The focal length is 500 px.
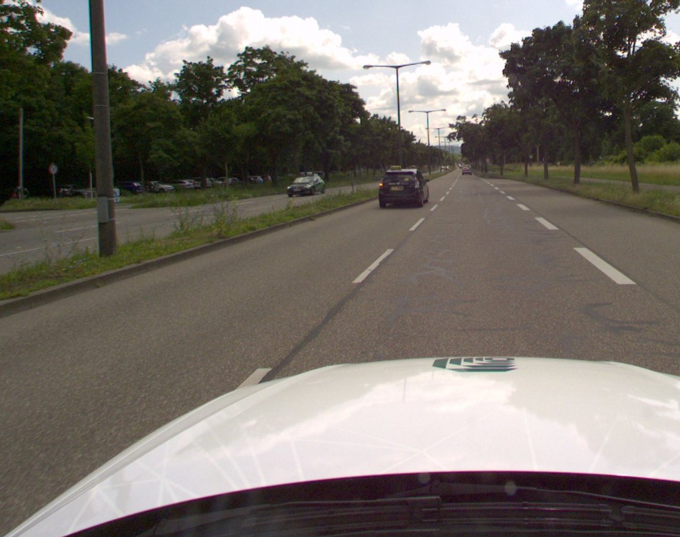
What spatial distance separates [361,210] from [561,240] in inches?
418

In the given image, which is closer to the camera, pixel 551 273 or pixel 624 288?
pixel 624 288

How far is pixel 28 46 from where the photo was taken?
20178mm

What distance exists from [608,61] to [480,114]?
58288 millimetres

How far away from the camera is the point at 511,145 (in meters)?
62.2

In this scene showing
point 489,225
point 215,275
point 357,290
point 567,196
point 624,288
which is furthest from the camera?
point 567,196

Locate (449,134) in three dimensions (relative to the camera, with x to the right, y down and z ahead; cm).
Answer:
(1700, -2026, 7516)

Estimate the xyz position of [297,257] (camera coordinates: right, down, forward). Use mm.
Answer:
(-656, -226, 9531)

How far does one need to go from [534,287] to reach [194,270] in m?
5.39

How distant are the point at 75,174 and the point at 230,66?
23749 mm

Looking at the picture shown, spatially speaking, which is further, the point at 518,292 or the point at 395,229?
the point at 395,229

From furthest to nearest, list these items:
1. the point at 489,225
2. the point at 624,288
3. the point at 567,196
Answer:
the point at 567,196 → the point at 489,225 → the point at 624,288

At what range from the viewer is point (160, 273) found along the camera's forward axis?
8.80m

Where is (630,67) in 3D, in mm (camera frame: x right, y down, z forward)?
(11386, -7627, 16891)

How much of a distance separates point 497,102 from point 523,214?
52553mm

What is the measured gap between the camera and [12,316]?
22.0 ft

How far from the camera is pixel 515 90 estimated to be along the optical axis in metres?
32.4

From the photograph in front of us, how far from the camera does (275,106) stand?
45.7 metres

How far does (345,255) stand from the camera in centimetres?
943

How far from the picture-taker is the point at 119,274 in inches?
327

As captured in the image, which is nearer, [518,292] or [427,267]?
[518,292]

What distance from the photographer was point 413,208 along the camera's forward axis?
755 inches

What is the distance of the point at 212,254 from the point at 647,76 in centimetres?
1603
